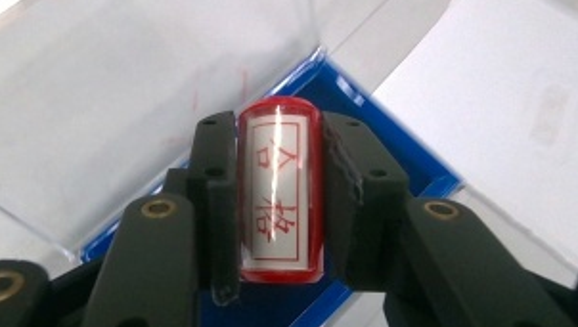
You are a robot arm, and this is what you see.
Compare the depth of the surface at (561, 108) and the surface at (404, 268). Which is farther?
the surface at (561, 108)
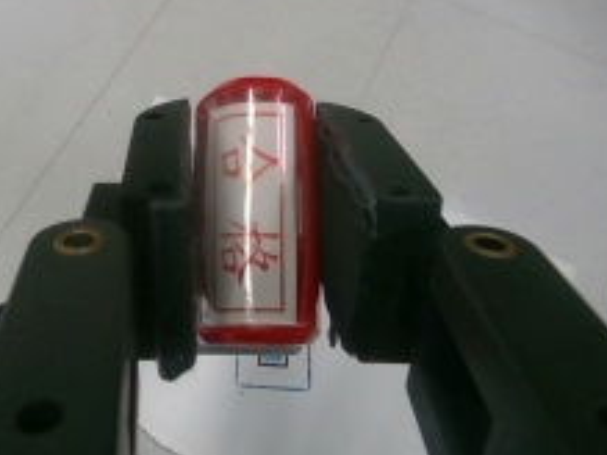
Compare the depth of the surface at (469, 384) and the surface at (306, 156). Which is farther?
the surface at (306, 156)
